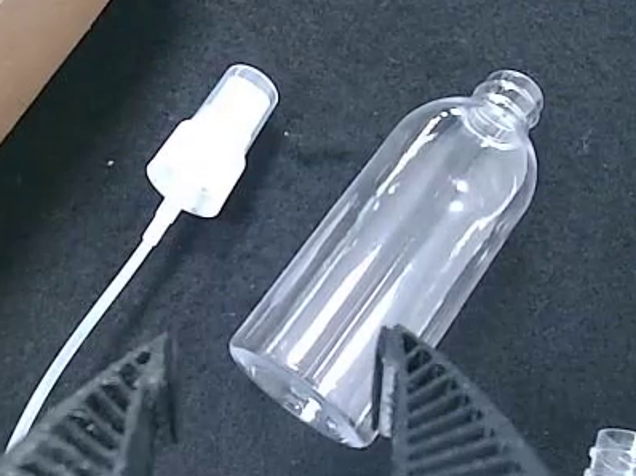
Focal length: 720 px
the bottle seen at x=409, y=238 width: 44 mm.
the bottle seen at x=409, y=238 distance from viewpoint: 184 mm.
